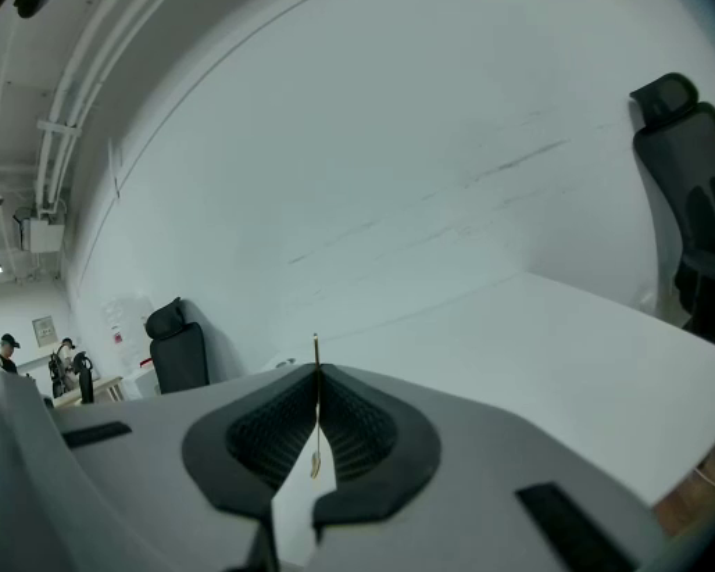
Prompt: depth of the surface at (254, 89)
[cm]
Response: approx. 57.6 cm

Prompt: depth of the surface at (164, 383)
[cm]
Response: approx. 81.4 cm

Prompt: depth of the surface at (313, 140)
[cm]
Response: approx. 59.6 cm

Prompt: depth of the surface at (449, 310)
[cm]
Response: approx. 57.6 cm

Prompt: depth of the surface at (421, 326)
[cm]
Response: approx. 55.9 cm

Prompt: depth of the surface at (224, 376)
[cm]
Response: approx. 92.0 cm

